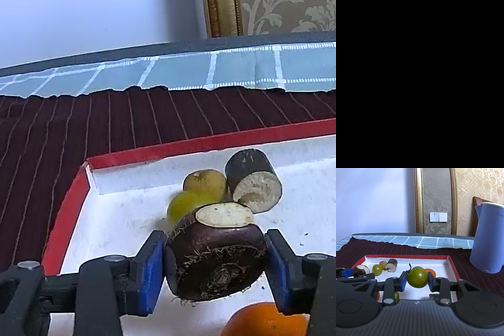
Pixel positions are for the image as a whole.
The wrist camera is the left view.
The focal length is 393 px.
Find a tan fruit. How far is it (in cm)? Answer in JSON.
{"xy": [204, 182], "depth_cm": 25.6}
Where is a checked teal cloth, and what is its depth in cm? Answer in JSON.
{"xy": [272, 70], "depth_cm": 48.8}
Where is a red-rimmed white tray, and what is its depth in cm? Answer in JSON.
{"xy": [324, 125], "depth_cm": 29.4}
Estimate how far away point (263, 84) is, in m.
0.454
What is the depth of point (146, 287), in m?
0.102
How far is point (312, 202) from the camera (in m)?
0.264
